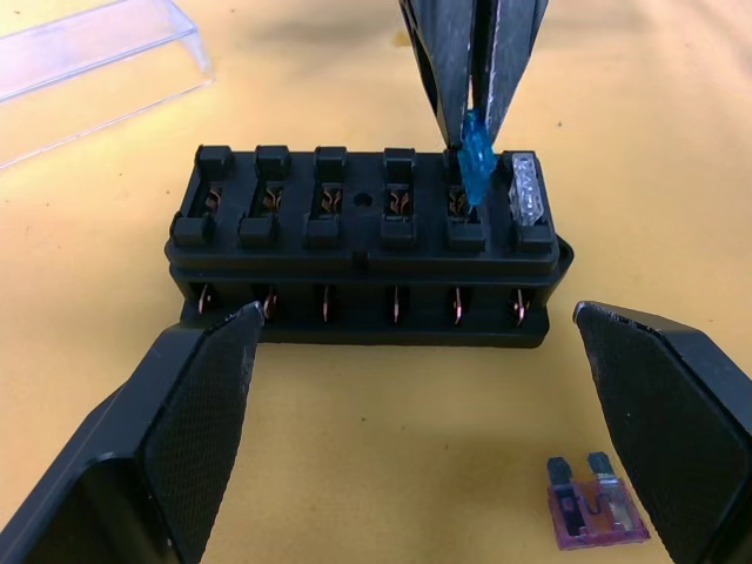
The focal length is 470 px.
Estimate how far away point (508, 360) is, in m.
0.116
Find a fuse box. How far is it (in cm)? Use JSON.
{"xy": [362, 252], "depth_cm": 10.3}
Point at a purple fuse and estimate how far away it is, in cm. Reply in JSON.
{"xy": [598, 517], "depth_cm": 9.1}
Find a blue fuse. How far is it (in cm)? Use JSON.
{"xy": [476, 165], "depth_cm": 9.7}
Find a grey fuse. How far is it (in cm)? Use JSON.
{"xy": [525, 192], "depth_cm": 10.6}
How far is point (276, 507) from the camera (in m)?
0.098
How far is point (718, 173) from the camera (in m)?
0.149
